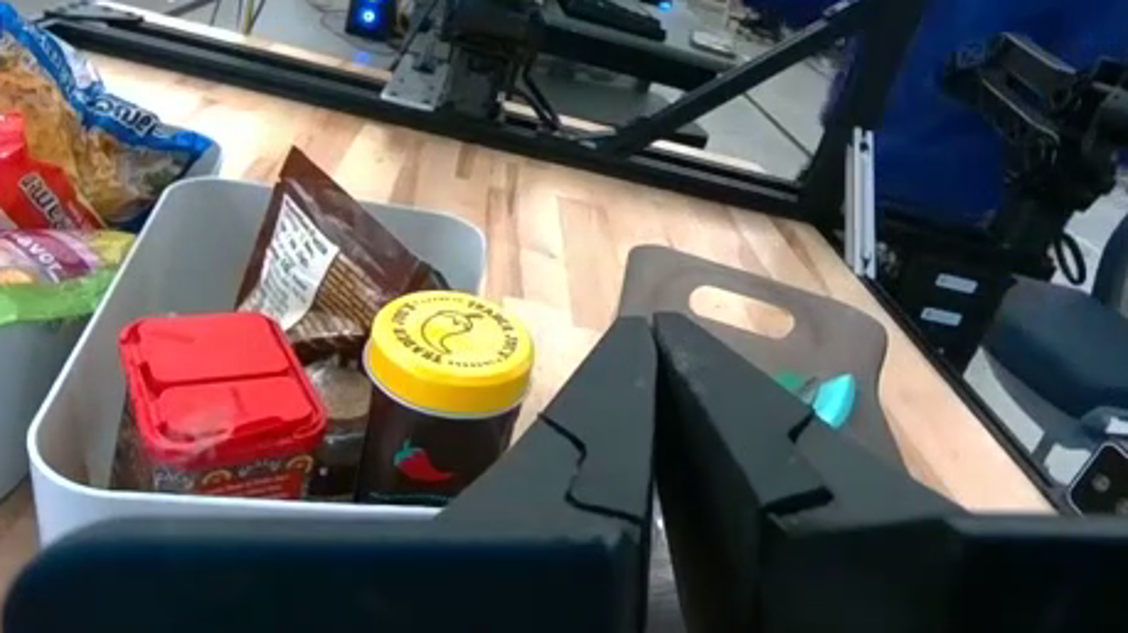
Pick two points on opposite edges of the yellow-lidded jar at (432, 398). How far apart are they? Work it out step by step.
Actual size ~ 4.0 cm
Edge pixels: (376, 396), (521, 402)
Size in pixels = sqrt((521 - 376)**2 + (402 - 396)**2) = 145 px
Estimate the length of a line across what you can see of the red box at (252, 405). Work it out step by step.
Actual size ~ 4.9 cm
Edge pixels: (127, 403), (324, 407)
Size in pixels = sqrt((324 - 127)**2 + (407 - 403)**2) = 197 px
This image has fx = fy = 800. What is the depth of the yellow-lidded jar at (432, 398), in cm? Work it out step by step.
Depth = focal length * actual size / size in pixels = 800 * 4.0 / 145 = 22.1 cm
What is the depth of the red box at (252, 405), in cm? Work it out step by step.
Depth = focal length * actual size / size in pixels = 800 * 4.9 / 197 = 19.9 cm
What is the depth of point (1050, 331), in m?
1.634
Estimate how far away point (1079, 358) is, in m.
1.535
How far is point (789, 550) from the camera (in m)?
0.056
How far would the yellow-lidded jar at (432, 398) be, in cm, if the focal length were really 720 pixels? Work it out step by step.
Depth = focal length * actual size / size in pixels = 720 * 4.0 / 145 = 19.9 cm
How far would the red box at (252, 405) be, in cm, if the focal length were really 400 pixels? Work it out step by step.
Depth = focal length * actual size / size in pixels = 400 * 4.9 / 197 = 9.9 cm
